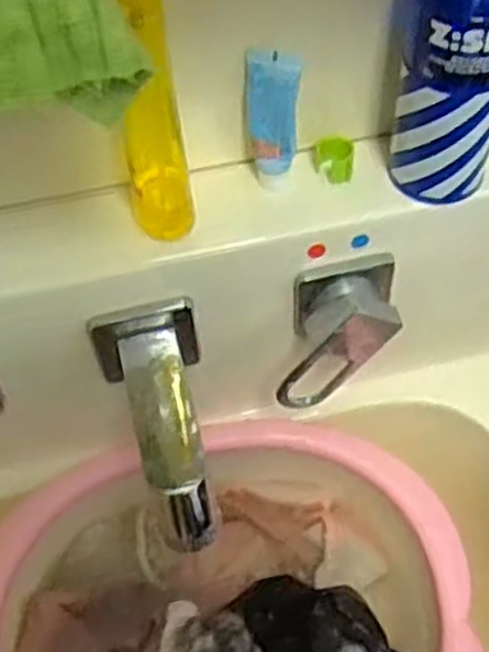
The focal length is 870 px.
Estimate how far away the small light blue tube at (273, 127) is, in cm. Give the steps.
Endpoints: (274, 49), (267, 188)
Real size ≈ 7.4 cm
Size in the image = √((274 − 267)² + (188 − 49)²) = 139 px
Depth = focal length × real size / size in the image = 870 × 7.4 / 139 = 46.3 cm
